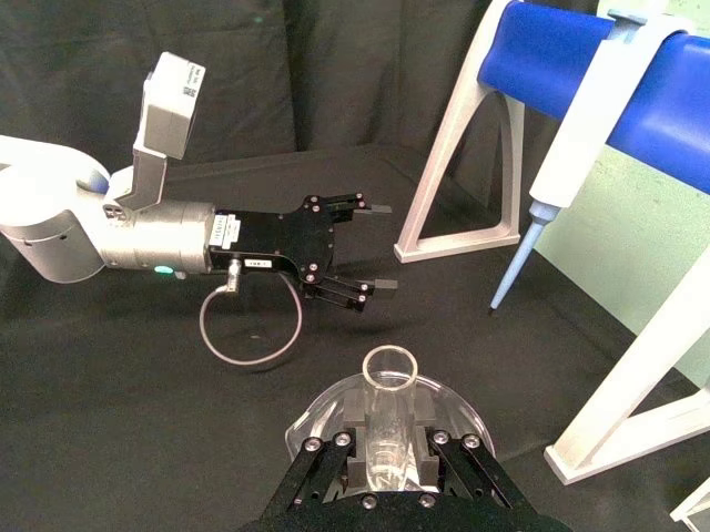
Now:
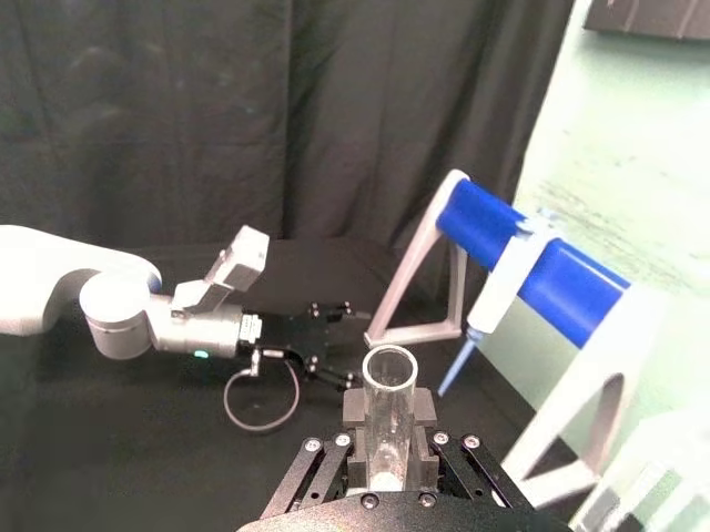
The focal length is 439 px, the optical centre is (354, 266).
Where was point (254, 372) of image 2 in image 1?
[232, 288]
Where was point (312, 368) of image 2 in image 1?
[310, 278]
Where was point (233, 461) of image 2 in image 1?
[222, 404]
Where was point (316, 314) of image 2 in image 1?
[316, 209]
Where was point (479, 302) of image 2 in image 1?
[546, 163]
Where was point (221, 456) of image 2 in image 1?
[207, 398]
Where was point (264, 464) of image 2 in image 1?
[262, 407]
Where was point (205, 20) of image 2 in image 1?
out of view
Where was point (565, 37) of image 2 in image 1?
out of view
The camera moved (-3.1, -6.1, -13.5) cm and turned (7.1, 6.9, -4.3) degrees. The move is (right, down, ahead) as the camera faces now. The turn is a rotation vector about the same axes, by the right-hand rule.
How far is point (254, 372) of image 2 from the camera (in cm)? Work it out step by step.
In image 1: (232, 288)
Lens distortion: small
Without the rotation = (232, 288) rotated by (-7.1, -6.9, 4.3) degrees = (167, 333)
Disparity in x = 167 - 254 = -87 px
Pixels from centre = 167 - 354 = -187 px
Depth = (focal length · move right - pixels from centre · move ahead) / disparity = (439 · (-3.1) - (-187) · (-13.5)) / (-87) = (-1360.9 - 2524.5) / (-87) = -3885.4 / (-87) = 44.7 cm
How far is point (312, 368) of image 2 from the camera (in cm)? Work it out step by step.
In image 1: (310, 278)
Lens distortion: small
Without the rotation = (310, 278) rotated by (-7.1, -6.9, 4.3) degrees = (252, 328)
Disparity in x = 252 - 312 = -60 px
Pixels from centre = 252 - 354 = -102 px
Depth = (focal length · move right - pixels from centre · move ahead) / disparity = (439 · (-3.1) - (-102) · (-13.5)) / (-60) = (-1360.9 - 1377) / (-60) = -2737.9 / (-60) = 45.6 cm
